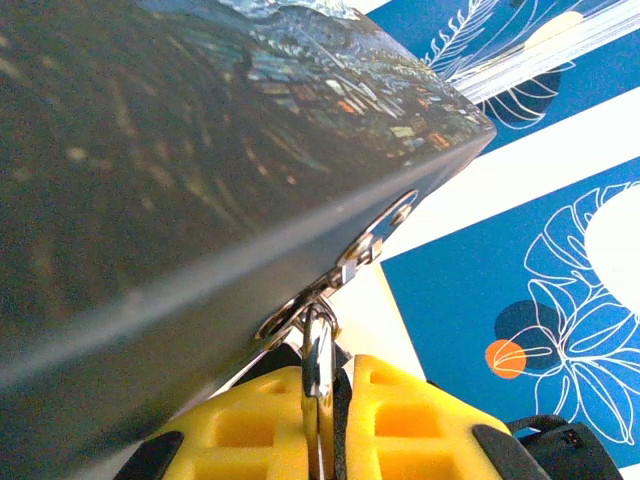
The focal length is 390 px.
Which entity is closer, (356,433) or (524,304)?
(356,433)

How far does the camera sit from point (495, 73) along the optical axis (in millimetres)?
719

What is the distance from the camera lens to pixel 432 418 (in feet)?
0.217

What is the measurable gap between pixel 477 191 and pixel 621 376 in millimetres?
363

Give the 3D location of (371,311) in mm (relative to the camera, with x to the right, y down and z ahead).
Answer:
(93, 131, 717)

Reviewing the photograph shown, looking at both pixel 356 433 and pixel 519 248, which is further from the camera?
pixel 519 248

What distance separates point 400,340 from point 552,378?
0.242m

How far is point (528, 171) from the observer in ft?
2.284

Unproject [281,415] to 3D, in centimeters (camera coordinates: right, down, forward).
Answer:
(-0.7, 3.1, 7.0)

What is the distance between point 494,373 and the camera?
0.640 meters

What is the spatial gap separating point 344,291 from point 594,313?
0.410 metres

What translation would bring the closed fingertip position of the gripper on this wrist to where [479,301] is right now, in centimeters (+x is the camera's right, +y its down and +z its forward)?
(27.1, 7.2, 57.8)

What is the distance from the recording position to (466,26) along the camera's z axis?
0.605 meters

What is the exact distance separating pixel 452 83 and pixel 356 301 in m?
0.444

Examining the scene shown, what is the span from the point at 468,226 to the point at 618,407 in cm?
35.1

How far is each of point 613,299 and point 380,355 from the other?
0.383 metres

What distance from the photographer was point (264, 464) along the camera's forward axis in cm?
5.9

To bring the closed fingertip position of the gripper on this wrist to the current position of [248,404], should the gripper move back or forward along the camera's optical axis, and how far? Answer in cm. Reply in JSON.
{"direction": "back", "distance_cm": 2.1}

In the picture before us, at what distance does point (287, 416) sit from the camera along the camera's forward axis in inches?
2.72

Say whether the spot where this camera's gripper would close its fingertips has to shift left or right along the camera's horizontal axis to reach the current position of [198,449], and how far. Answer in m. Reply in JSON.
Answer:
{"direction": "left", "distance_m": 0.020}

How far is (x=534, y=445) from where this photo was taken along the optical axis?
218mm

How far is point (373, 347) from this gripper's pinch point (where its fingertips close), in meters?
0.635

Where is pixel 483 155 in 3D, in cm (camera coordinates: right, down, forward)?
(30.1, -15.5, 72.4)

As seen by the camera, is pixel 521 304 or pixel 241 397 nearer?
pixel 241 397

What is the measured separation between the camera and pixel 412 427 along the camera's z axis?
0.070 metres
